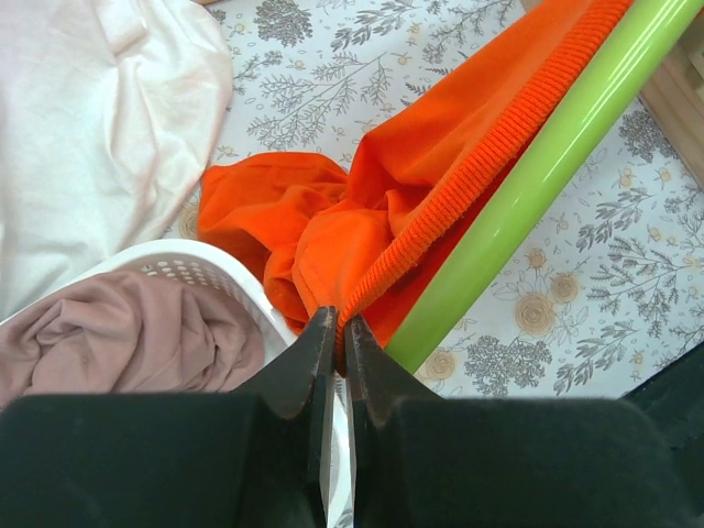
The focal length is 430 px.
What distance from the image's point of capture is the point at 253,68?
16.92 inches

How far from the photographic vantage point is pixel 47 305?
11.03 inches

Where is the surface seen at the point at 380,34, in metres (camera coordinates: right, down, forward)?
(0.039, -0.245, 0.450)

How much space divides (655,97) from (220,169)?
0.456 metres

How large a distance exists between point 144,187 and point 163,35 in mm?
139

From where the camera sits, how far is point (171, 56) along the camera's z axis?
0.378m

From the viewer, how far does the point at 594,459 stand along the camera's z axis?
0.100 ft

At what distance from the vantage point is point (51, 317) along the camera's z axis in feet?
0.921

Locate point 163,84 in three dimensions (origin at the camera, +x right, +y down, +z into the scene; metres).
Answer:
(-0.160, -0.164, 0.380)

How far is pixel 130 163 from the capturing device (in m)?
0.351

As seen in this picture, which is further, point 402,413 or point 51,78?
point 51,78

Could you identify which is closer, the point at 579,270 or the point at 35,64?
the point at 35,64

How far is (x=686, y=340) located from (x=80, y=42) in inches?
23.59

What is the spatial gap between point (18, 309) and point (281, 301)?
229mm

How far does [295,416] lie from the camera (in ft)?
0.202

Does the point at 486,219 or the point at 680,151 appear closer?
the point at 486,219

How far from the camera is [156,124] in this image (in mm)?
392
